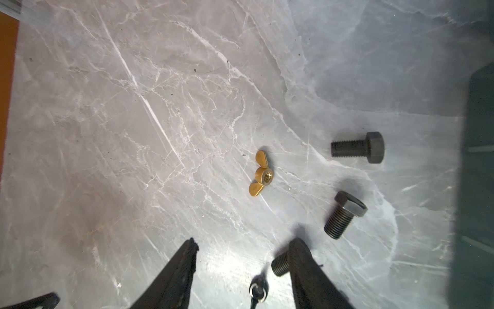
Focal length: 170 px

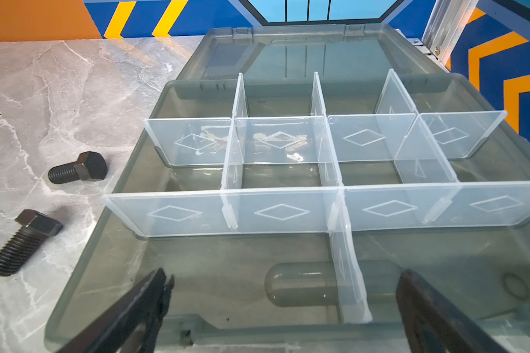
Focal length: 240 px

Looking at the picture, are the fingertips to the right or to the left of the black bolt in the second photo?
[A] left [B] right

[B]

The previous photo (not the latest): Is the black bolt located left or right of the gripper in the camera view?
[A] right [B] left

[A]

